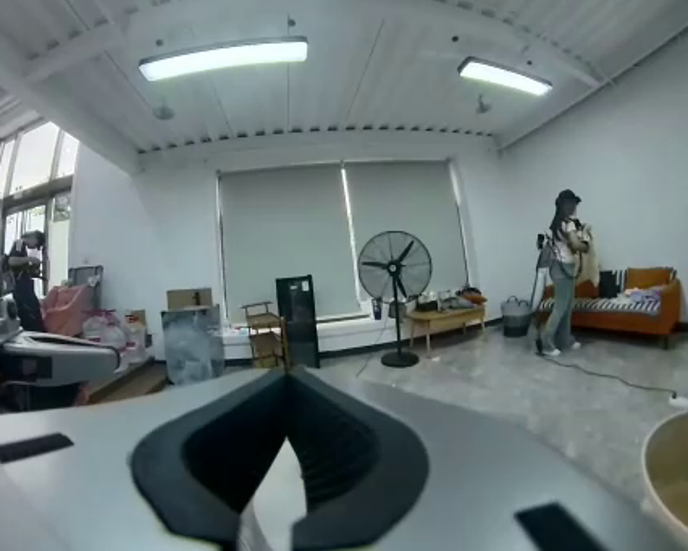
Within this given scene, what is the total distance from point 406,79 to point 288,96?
1.259 meters

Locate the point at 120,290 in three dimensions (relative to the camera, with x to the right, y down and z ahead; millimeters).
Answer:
(-2964, 267, 2423)

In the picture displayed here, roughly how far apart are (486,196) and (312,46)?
3.280 m

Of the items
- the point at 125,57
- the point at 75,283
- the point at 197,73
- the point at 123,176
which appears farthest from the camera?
the point at 123,176

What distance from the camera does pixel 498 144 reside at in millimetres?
3575

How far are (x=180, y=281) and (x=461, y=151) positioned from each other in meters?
4.530

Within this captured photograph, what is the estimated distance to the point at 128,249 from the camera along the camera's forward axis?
2454 mm

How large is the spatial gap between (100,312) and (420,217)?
452.0 centimetres

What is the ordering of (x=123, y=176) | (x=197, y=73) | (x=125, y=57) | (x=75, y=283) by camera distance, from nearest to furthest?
(x=125, y=57) → (x=197, y=73) → (x=75, y=283) → (x=123, y=176)

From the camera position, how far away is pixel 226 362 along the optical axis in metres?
2.750

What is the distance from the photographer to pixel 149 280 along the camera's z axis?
8.331 ft

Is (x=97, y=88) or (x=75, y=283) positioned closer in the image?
(x=97, y=88)

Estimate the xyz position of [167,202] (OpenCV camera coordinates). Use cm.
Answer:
(-232.3, -95.9, 259.2)

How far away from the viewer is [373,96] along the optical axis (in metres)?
2.360

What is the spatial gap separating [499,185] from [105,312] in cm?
595.2

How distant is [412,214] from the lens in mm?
3543

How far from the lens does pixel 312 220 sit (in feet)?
10.535

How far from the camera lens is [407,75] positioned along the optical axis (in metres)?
2.056

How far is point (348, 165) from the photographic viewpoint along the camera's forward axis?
333.4 cm

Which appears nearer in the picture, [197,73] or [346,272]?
[197,73]

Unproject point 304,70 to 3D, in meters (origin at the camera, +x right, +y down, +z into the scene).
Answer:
(-0.275, -1.878, 1.781)

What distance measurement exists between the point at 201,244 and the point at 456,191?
385.3 cm
